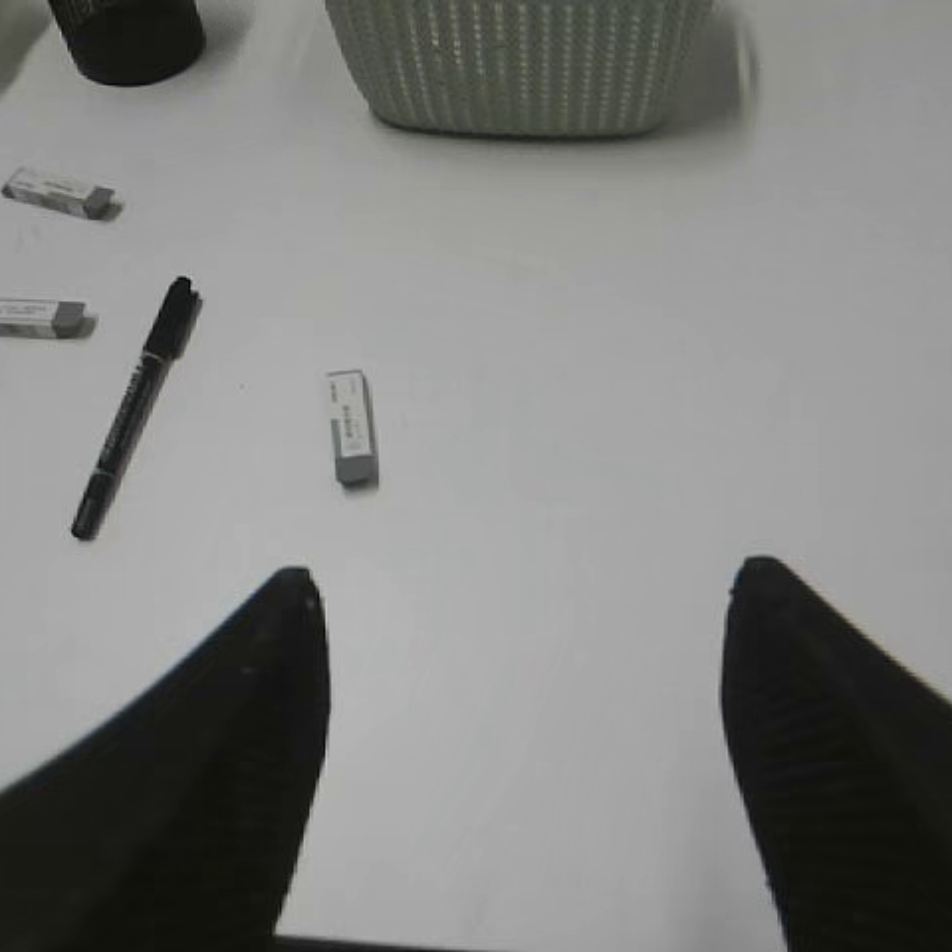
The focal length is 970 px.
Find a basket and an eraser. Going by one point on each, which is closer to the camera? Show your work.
Basket: pixel (484, 68), depth ≈ 49.0 cm
Eraser: pixel (348, 387), depth ≈ 42.3 cm
Comparison: 42.3 < 49.0
Closer: eraser
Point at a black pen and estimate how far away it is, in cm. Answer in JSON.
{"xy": [163, 348], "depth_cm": 43.9}
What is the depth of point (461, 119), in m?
0.521
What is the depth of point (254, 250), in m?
0.484
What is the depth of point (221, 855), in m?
0.084
